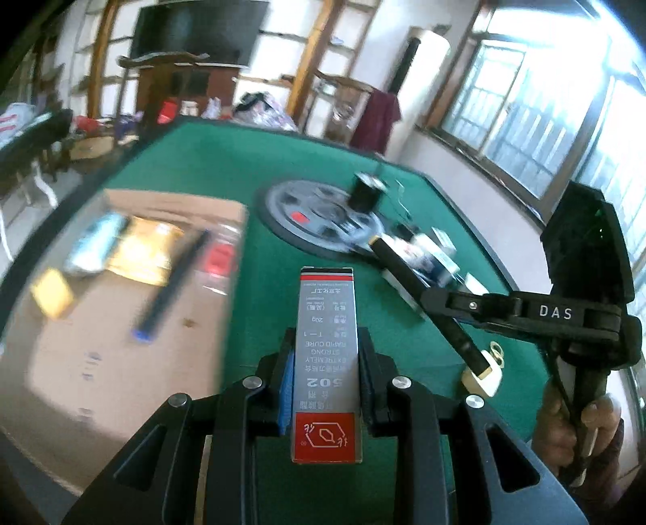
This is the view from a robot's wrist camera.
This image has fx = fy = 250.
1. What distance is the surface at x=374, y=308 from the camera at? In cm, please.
28
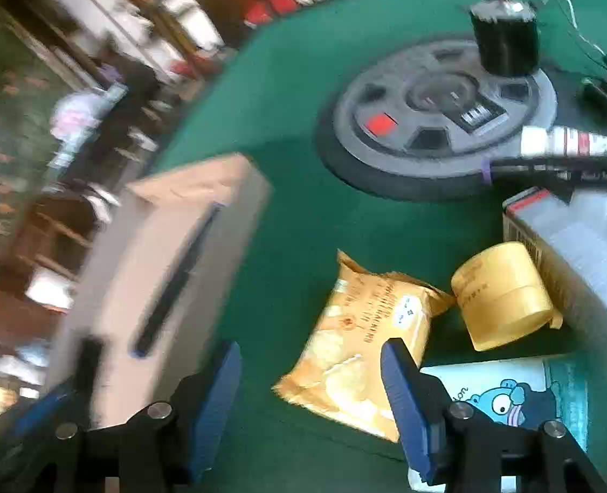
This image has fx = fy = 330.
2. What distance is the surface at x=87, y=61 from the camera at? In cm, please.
235
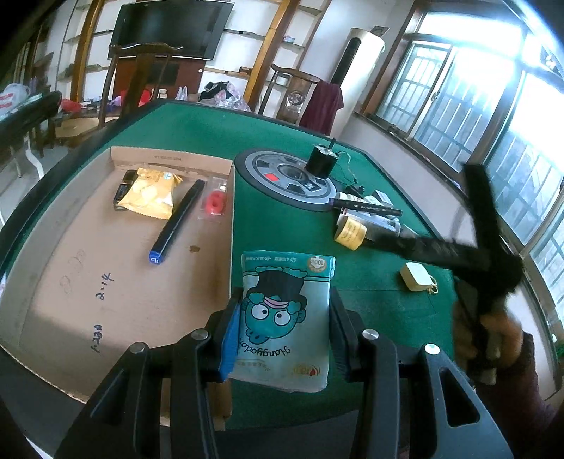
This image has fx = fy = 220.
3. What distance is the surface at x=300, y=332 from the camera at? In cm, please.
9
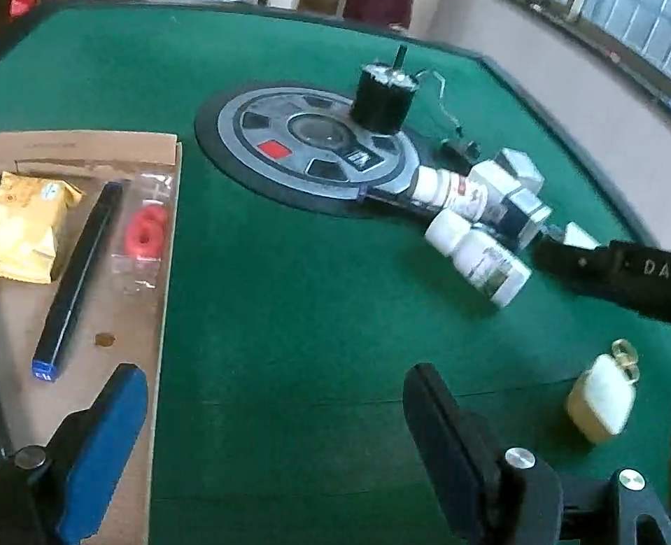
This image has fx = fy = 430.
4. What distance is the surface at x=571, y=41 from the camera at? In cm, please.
124
